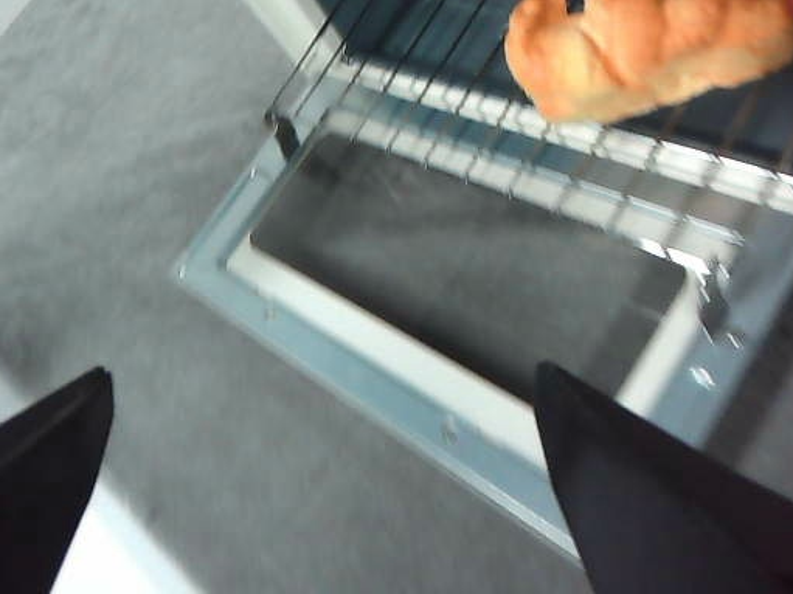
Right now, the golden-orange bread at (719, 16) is 21.2 cm from the gripper tips.
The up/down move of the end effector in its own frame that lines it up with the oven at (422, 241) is 8.6 cm down.
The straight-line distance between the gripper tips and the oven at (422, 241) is 28.8 cm.
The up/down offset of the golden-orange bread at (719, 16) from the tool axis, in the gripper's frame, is 4.9 cm up.
